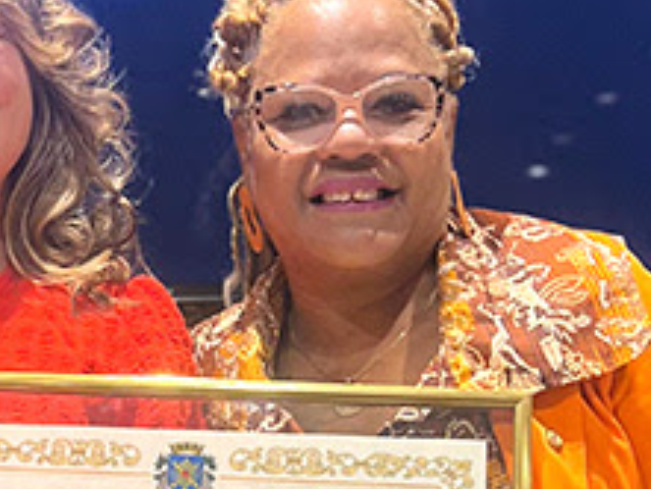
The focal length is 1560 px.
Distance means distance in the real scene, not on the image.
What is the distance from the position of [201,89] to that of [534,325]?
70.3 inches

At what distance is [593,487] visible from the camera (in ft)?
4.35

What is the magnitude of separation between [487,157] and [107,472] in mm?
2010

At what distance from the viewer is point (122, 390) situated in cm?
119

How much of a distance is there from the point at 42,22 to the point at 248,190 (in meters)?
0.25

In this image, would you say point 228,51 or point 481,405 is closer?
point 481,405

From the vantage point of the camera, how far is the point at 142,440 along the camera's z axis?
3.87 feet

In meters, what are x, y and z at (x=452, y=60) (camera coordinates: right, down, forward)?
(0.11, -0.16, 1.39)

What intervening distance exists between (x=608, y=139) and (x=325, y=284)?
1.84 metres

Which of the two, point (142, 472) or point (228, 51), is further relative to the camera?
point (228, 51)

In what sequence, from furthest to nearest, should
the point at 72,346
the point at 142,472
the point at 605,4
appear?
the point at 605,4
the point at 72,346
the point at 142,472

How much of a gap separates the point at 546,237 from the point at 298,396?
1.15ft

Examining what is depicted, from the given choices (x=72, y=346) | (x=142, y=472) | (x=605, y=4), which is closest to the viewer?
(x=142, y=472)

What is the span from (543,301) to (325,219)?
20 centimetres

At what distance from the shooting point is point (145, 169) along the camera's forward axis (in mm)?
3043

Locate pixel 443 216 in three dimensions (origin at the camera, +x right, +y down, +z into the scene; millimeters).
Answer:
(104, -25, 1400)

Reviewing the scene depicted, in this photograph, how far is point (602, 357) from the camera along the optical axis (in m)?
1.32

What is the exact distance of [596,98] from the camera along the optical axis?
10.3 ft

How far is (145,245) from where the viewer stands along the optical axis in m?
3.02

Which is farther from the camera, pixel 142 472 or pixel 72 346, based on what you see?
pixel 72 346

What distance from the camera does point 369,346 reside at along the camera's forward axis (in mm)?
1423

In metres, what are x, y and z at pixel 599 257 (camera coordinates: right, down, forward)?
(0.24, 0.01, 1.40)

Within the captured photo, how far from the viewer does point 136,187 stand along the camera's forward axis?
3009 mm
